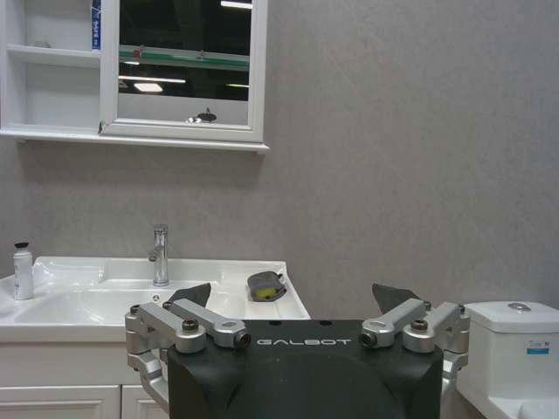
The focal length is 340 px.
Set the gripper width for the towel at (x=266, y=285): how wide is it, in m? around 0.115m
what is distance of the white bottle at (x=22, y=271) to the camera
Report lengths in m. around 0.866m
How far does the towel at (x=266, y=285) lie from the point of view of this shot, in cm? around 97.6cm
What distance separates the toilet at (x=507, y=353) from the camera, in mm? around 1115mm
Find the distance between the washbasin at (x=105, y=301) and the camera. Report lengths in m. around 0.994m
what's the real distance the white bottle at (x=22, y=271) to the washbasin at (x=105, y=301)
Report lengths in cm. around 22.7cm
